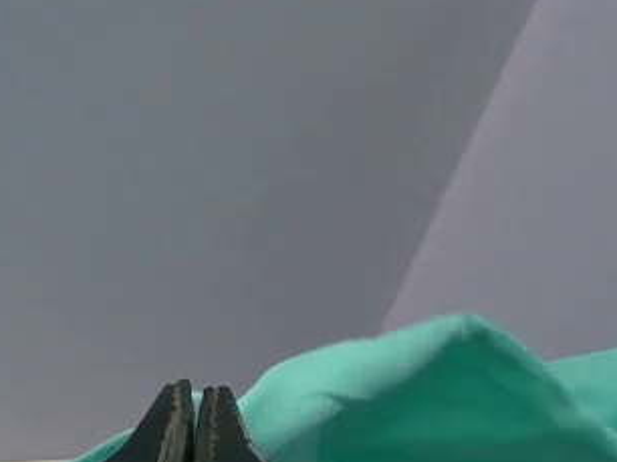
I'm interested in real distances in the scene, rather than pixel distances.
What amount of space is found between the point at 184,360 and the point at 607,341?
0.508m

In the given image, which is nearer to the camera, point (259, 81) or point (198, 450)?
point (198, 450)

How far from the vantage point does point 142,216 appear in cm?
87.5

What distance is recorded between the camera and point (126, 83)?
785 millimetres

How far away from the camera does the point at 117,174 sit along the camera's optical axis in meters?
0.831

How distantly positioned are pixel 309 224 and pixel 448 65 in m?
0.253

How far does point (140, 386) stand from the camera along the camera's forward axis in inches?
39.47

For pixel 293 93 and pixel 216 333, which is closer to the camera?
pixel 293 93

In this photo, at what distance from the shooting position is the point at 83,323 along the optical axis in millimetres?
903

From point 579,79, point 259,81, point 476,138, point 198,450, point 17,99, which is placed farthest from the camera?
point 476,138

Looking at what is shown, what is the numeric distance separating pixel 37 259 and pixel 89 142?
14.0 cm

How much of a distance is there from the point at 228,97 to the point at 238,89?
1.4 centimetres

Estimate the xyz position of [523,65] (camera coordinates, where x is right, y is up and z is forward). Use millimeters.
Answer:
(259, 199, 1020)

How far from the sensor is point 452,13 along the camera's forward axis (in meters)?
0.963

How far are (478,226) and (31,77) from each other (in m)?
0.602

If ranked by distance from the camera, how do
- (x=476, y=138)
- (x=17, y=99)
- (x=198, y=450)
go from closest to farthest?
(x=198, y=450)
(x=17, y=99)
(x=476, y=138)

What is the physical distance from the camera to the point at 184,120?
84.3cm

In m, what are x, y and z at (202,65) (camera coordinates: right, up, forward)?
(-0.108, 0.167, 0.823)

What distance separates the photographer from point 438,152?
3.536 feet

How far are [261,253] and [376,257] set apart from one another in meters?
0.197

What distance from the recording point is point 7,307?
833 mm

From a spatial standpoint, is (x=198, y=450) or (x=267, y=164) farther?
(x=267, y=164)

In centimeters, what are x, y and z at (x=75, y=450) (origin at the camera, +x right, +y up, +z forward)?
(-30.0, -28.2, 99.1)
